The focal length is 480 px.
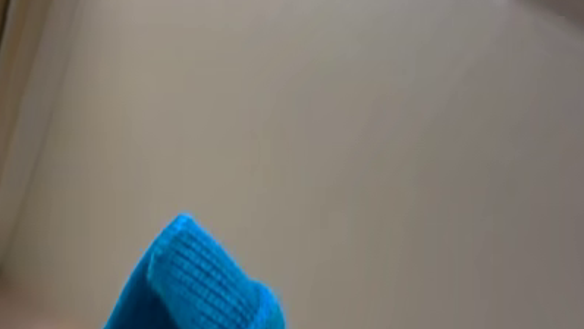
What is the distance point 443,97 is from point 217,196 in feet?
1.01

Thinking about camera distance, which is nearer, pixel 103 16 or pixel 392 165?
pixel 392 165

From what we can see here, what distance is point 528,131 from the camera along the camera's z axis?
49.9 cm

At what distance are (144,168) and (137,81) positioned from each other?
4.89 inches

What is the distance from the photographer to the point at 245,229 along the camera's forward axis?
25.18 inches

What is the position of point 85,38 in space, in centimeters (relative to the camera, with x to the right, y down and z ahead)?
(-30.2, -18.4, 67.4)

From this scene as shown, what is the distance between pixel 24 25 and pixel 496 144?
24.71 inches

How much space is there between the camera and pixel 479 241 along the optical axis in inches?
21.08

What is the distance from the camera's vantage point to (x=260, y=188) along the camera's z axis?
0.62 meters

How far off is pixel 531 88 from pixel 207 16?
0.37 m

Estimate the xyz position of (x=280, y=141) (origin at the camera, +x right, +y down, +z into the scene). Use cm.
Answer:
(-1.5, -2.8, 59.6)

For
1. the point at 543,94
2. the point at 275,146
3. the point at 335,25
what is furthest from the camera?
the point at 275,146

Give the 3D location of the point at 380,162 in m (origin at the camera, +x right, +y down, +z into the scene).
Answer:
(0.099, -0.002, 0.556)

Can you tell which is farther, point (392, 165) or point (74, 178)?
point (74, 178)

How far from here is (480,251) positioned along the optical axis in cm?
53.7

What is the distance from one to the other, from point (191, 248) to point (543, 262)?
0.52 meters

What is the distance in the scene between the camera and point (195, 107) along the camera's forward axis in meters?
0.63

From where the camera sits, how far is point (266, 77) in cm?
58.7

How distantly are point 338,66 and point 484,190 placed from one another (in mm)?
205

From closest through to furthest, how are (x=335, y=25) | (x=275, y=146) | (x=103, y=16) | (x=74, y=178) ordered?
(x=335, y=25) → (x=275, y=146) → (x=103, y=16) → (x=74, y=178)

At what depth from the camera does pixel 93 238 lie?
74.7cm

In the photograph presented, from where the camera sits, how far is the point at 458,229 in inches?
21.29

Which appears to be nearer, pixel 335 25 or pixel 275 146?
pixel 335 25
